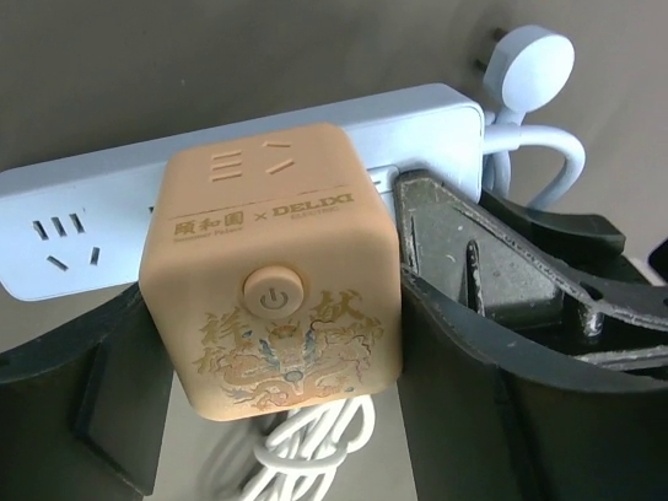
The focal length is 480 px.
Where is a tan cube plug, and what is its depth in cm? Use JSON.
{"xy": [269, 273], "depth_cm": 9.8}
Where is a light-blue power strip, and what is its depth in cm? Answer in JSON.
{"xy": [55, 225], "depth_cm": 16.0}
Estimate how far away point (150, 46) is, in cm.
17.7
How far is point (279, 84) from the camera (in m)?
0.203
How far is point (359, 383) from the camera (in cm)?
11.6
